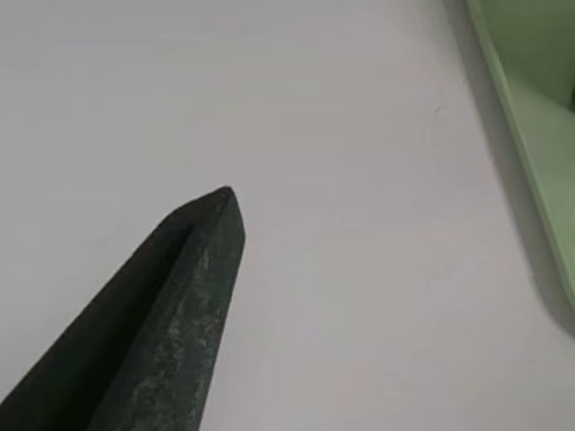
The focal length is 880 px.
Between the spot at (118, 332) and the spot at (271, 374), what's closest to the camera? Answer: Pretty sure it's the spot at (118, 332).
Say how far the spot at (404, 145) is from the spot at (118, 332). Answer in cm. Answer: roughly 24.4cm
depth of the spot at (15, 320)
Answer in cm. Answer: Roughly 30.9cm from the viewpoint.
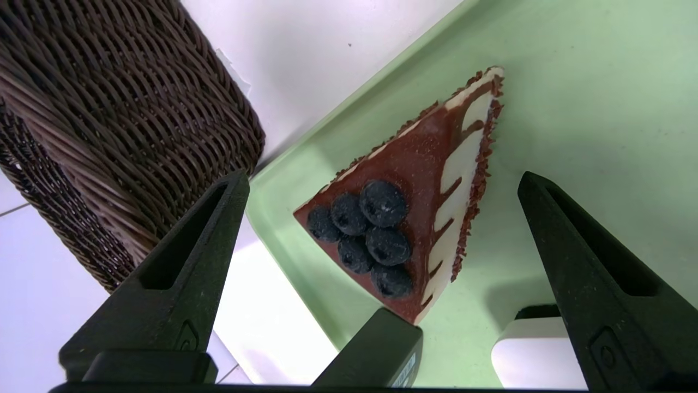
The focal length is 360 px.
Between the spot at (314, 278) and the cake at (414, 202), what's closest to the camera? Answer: Pretty sure it's the cake at (414, 202).
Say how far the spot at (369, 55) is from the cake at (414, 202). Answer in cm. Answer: roughly 7.3cm
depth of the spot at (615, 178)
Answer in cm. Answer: Roughly 11.0cm from the viewpoint.
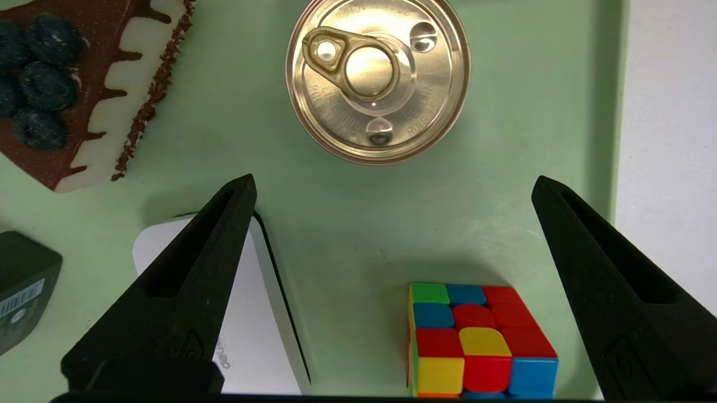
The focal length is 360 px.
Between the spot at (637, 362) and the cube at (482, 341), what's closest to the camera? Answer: Pretty sure it's the spot at (637, 362).
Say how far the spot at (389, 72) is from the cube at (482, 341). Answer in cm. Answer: roughly 11.3cm
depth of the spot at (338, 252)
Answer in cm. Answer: Roughly 19.2cm from the viewpoint.
